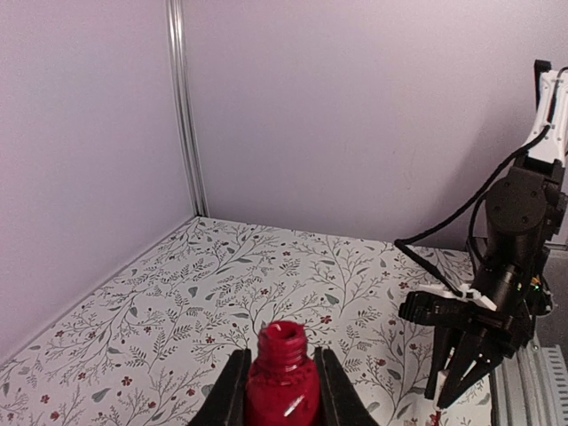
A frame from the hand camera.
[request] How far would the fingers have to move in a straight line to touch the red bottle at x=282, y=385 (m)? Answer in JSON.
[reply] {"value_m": 0.030}
